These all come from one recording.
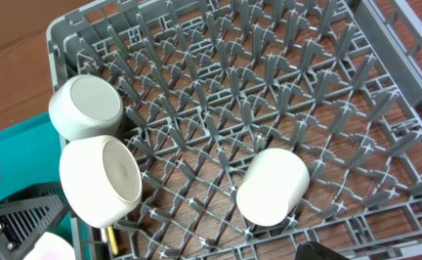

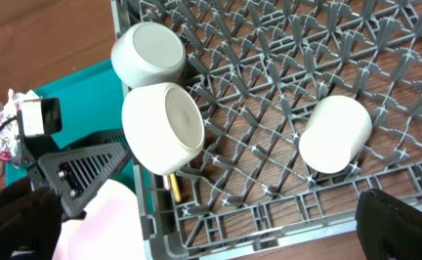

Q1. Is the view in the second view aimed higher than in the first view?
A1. no

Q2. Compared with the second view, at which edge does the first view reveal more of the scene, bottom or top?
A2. top

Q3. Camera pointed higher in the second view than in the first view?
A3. no

